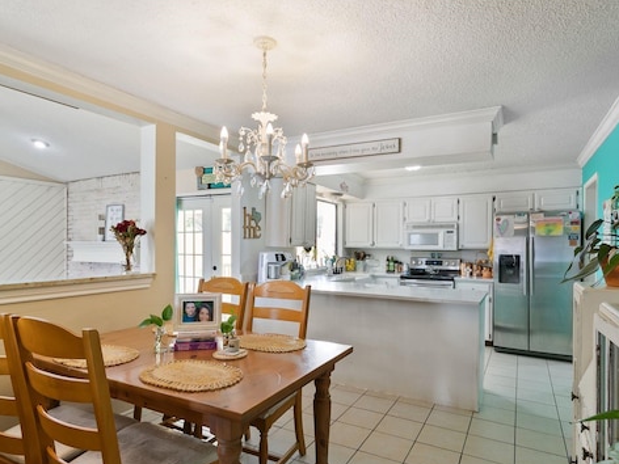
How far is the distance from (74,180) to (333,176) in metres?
3.82

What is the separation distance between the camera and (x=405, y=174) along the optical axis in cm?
559

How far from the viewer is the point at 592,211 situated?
428 cm

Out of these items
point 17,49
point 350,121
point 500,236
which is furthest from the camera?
point 500,236

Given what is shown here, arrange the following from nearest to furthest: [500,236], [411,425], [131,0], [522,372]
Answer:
[131,0]
[411,425]
[522,372]
[500,236]

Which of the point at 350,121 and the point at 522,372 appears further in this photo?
the point at 522,372

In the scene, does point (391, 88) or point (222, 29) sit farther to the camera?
point (391, 88)

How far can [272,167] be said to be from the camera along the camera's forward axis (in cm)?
218

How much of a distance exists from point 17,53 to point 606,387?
3167mm

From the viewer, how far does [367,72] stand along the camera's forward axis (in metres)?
2.30

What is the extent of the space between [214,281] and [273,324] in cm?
136

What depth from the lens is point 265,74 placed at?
7.59ft

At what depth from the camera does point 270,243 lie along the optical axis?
408cm

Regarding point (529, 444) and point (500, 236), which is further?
point (500, 236)

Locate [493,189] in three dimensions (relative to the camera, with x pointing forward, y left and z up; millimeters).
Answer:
(5129, -2622, 601)

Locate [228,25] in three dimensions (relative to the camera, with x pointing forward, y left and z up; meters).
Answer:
(1.82, 0.40, 1.02)

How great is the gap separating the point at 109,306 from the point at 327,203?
399 centimetres

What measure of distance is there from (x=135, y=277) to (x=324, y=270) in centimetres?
320

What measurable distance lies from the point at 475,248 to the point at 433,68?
12.2 feet

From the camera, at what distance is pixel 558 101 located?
267cm

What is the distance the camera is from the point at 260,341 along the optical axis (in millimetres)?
2080

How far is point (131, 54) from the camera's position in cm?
213

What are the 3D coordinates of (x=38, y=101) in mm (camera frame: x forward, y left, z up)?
(3389, 2482, 1194)
